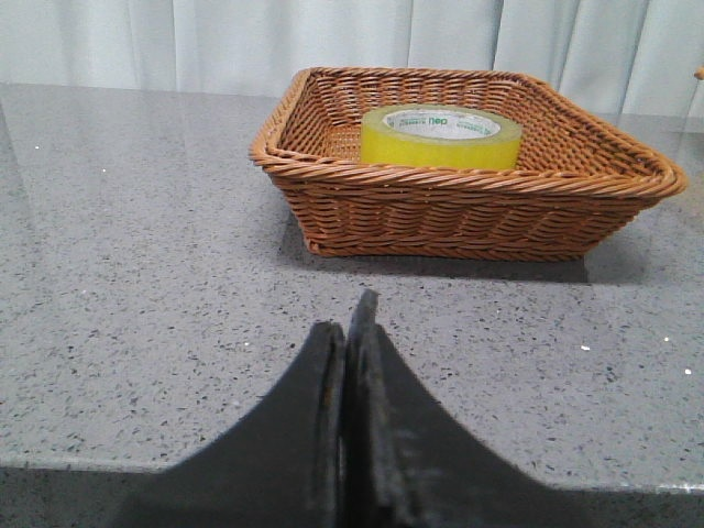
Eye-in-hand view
Question: I need the actual distance from pixel (502,332) to pixel (141,361), not the on-screen one. (in centimetres) A rough figure will do. Tell me briefly.
Answer: The estimated distance from pixel (141,361) to pixel (502,332) is 17 cm.

Question: Please compare pixel (502,415) and pixel (502,332) and say which is nearer to the camera. Tell me briefly.
Answer: Pixel (502,415) and pixel (502,332) differ in depth, and the closer of them is pixel (502,415).

Question: Give me the depth of pixel (63,347). (in centimetres) A rough figure will do. Tell me briefly.
Answer: Along the camera's viewing axis, pixel (63,347) is 24 cm out.

